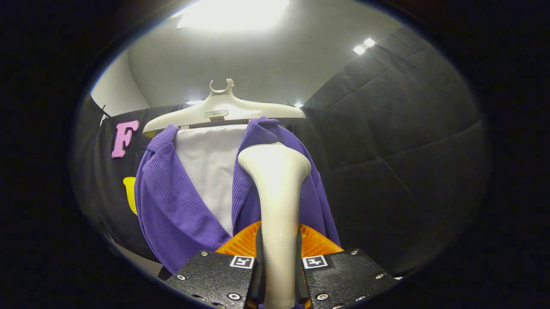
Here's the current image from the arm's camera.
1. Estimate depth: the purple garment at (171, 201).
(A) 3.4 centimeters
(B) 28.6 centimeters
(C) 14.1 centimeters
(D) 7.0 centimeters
C
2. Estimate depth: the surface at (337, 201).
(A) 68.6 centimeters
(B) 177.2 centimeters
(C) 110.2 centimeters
A
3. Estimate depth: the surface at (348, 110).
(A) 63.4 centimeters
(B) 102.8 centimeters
A
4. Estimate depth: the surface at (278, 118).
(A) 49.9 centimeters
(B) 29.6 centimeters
B
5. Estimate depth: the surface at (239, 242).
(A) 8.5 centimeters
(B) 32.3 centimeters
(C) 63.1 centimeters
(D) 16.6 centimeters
A
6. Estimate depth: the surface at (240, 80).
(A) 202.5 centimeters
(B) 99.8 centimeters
A
